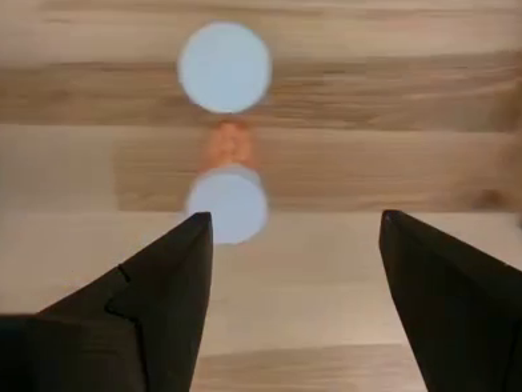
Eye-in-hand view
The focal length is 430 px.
The depth of the white cap located at (224, 59) is 0.124 m.
The horizontal and vertical correction to target the white cap located at (224, 59) is 0.020 m to the left and 0.039 m up.
